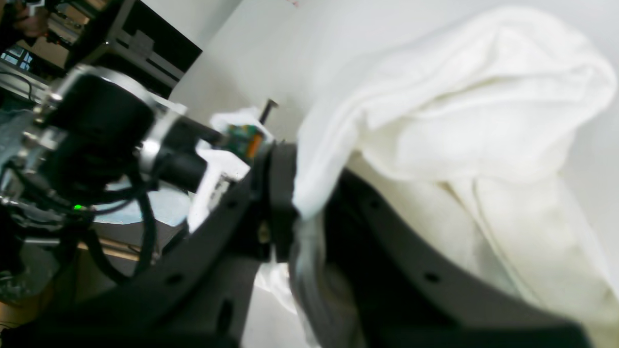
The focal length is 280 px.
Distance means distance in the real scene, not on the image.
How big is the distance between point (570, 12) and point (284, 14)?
0.405 m

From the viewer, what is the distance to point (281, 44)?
0.475 metres

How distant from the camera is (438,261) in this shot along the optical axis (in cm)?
6.3

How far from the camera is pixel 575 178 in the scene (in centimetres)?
20.0

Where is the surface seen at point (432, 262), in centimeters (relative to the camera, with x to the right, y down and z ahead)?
(2.7, 2.0, 6.2)

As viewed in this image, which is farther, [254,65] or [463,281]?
[254,65]

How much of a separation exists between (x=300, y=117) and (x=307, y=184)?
30.3 cm

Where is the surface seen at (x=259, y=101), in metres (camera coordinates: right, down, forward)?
(-0.080, -0.115, 0.448)

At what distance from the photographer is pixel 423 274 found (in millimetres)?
59

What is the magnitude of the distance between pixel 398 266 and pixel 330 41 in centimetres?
40.5

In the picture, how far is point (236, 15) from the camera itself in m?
0.609

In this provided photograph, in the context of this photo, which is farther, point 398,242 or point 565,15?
point 565,15

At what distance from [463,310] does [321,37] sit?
1.428ft

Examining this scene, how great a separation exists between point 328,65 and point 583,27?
256mm

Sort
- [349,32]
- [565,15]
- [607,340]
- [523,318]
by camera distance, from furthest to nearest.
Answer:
[349,32]
[565,15]
[607,340]
[523,318]

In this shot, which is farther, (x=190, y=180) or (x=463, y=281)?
(x=190, y=180)

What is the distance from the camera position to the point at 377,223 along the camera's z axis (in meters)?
0.075

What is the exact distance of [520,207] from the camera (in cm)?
17.9

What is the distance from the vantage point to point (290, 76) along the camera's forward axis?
1.400ft

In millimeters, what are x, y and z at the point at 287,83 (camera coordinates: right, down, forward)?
(-34, -137, 426)

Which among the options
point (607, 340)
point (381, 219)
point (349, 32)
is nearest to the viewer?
point (381, 219)

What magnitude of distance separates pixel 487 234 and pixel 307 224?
0.148 meters

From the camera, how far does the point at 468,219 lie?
18.6 centimetres
